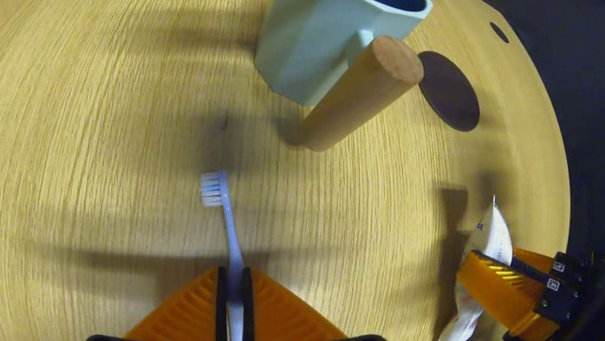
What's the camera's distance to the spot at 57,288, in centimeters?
About 12cm from the camera.

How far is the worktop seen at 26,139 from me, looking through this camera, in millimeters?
Estimated at 128mm.

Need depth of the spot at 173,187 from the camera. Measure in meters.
I'd say 0.16m.

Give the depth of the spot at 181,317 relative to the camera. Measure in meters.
The spot at 181,317 sits about 0.09m away.

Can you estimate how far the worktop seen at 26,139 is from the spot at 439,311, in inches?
Estimated: 15in.

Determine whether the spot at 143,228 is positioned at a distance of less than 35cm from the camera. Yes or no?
Yes.

